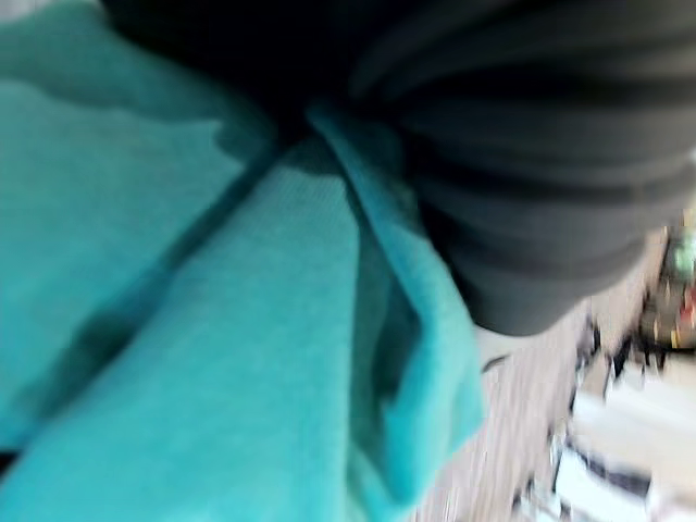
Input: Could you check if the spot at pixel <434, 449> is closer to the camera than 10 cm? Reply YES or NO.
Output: YES
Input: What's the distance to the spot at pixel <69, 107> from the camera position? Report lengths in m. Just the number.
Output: 0.061
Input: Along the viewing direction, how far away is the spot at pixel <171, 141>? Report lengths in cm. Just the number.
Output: 6.7
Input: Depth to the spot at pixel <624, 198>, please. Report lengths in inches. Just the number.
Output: 2.5
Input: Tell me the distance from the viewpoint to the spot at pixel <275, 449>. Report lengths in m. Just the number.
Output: 0.066
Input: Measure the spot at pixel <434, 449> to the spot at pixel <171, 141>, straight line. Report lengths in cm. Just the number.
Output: 8.9
